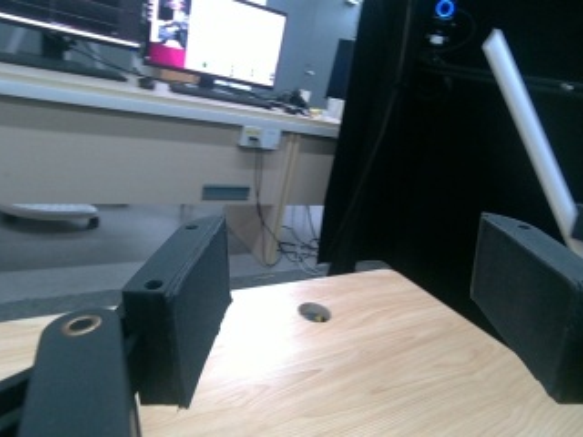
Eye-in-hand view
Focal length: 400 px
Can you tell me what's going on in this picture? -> A robot gripper's open jaws hover over a light wooden tabletop, with a desk holding computer monitors in the background.
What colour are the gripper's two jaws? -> Black
Tell me how far into the scene the spot at pixel <543, 186> sits, measured from the camera. I need it in centimeters. Number only. -> 26
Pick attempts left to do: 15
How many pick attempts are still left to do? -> There are 15 pick attempts left to do.
How far apart are the spot at pixel <93, 170> and the spot at pixel <543, 186> in real space, point to point (centimeters)? Number only. -> 141
Compute the norm of the vector from the spot at pixel <336, 93> to the spot at <529, 128>. I need it in centimeters. Number only. -> 214
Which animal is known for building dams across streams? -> Beavers are known for building dams across streams.
Of the spot at pixel <327, 263> and the spot at <529, 128>, which one is farther from the camera? -> spot at pixel <327, 263>
